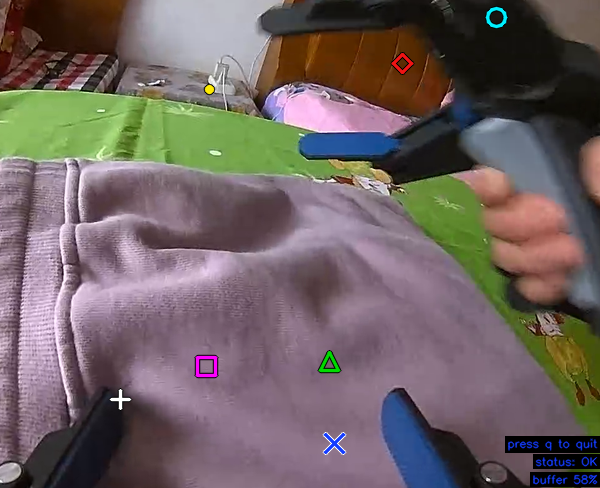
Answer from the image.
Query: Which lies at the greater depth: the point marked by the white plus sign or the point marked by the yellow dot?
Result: The point marked by the yellow dot is farther.
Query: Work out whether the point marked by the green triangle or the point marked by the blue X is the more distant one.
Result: I think the point marked by the green triangle.
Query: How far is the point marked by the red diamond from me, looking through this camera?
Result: Approximately 152.1 cm.
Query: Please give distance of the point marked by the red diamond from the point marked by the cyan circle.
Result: Around 159.8 cm.
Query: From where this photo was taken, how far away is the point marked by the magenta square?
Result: Roughly 11.8 cm from the viewpoint.
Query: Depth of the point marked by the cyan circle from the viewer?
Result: 12.8 cm or so.
